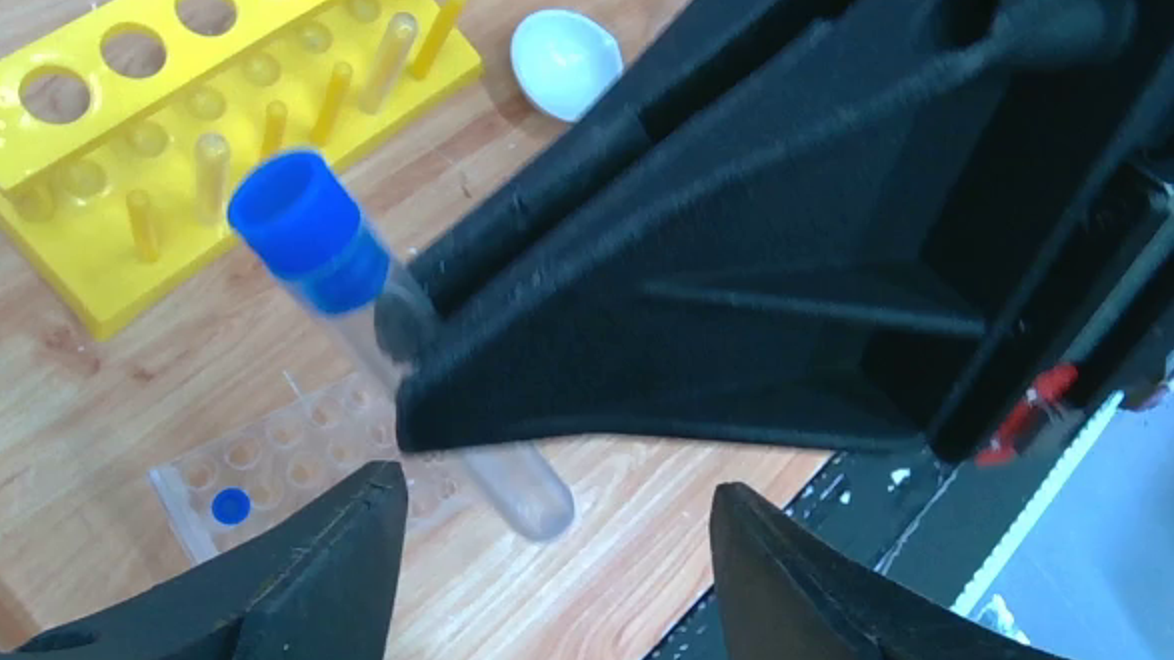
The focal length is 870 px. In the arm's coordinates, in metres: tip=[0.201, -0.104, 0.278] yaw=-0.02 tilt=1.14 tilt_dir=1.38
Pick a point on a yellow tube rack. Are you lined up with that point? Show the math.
Yellow tube rack: at (115, 245)
Where the gripper would land, going straight down: (352, 548)
Error right in the image ≈ -0.112 m
Error up in the image ≈ 0.123 m
Image right, in the arm's axes = (cos(yaw), sin(yaw)) = (cos(-0.02), sin(-0.02)) = (1.000, -0.020)
Image up, in the arm's axes = (-sin(yaw), cos(yaw)) = (0.020, 1.000)
Move = error right · image right + error up · image up = -0.112 · (1.000, -0.020) + 0.123 · (0.020, 1.000) = (-0.110, 0.125) m
Target = tip + move = (0.201, -0.104) + (-0.110, 0.125) = (0.091, 0.021) m
Distance to move = √((-0.110)² + 0.125²) = 0.167 m
Lined up (within 0.02 m)? 0.167 ≥ 0.02, so no
